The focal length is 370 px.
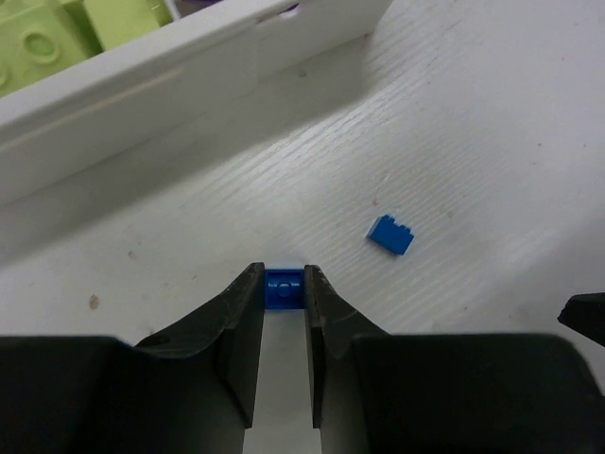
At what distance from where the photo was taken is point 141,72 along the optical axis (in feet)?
0.31

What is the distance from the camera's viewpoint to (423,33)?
162mm

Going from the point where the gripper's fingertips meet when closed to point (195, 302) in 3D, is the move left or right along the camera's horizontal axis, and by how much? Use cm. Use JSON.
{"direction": "left", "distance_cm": 3.9}

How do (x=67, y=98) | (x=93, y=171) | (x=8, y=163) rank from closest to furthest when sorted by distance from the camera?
(x=67, y=98), (x=8, y=163), (x=93, y=171)

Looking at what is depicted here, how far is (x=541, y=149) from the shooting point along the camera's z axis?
16.4 cm

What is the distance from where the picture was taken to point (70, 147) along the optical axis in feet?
0.40

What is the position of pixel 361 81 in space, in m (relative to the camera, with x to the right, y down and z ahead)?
(0.025, -0.065, 0.160)

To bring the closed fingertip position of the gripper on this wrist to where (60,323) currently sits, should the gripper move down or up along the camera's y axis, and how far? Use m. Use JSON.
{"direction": "down", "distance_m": 0.021}

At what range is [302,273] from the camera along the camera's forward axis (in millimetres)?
149

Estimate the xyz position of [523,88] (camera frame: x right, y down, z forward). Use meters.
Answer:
(0.098, -0.065, 0.164)

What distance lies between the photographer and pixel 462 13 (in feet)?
0.54

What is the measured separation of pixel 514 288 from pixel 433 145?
0.07 metres

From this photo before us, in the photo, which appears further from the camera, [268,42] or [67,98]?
[268,42]

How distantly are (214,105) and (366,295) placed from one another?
10.0 centimetres

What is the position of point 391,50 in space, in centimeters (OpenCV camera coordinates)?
(3.8, -8.0, 16.1)

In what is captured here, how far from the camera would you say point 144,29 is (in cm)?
11.7

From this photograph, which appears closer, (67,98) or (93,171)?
(67,98)

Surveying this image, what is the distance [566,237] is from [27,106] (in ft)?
0.66

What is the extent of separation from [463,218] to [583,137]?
6.8 centimetres

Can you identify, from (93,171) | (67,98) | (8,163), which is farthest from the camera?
(93,171)

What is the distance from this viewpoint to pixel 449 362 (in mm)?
32

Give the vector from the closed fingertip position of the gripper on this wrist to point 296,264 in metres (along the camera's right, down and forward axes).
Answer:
(0.002, -0.003, 0.006)

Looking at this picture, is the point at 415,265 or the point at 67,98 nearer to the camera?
the point at 67,98

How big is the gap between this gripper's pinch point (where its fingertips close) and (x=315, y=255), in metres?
0.01

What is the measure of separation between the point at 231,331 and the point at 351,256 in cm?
8.5

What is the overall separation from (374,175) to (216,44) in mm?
83

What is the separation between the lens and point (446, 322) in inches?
6.26
